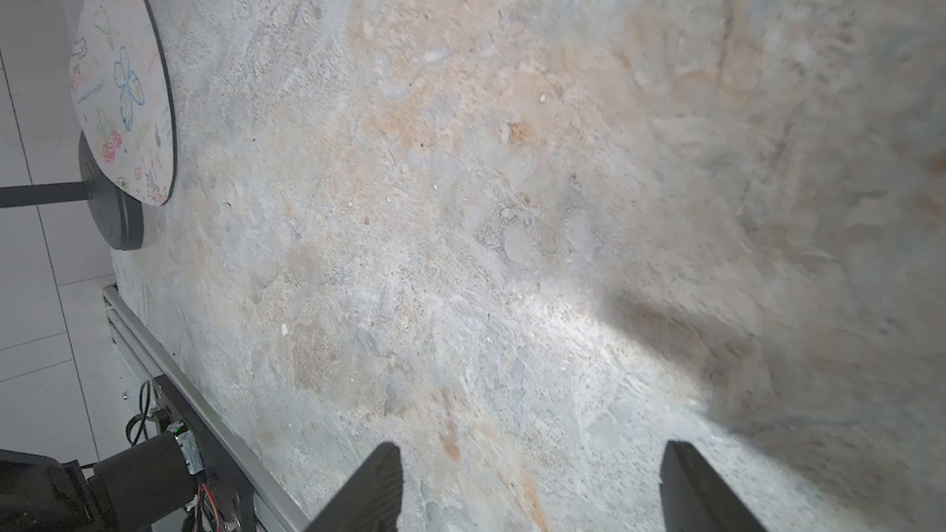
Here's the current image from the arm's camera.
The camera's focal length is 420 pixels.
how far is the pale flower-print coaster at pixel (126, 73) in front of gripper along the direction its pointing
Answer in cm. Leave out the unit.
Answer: 27.9
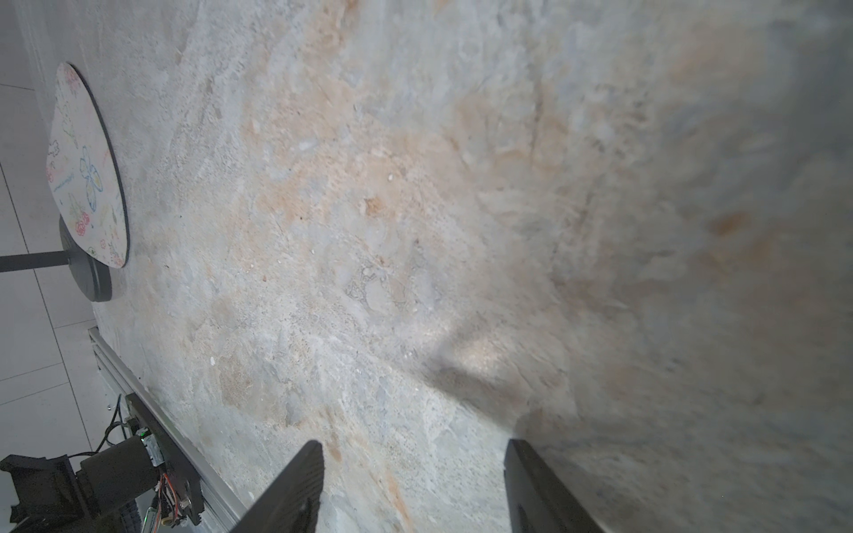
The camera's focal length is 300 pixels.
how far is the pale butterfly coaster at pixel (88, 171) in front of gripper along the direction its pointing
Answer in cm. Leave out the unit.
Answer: 26.1
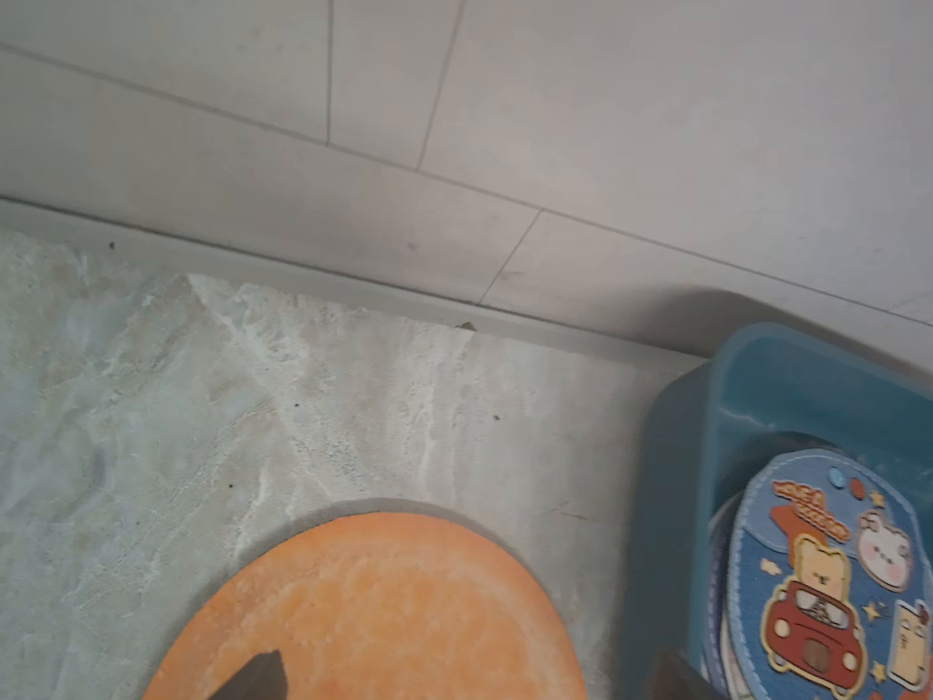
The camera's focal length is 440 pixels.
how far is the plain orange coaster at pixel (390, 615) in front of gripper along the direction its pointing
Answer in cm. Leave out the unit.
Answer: 8.4
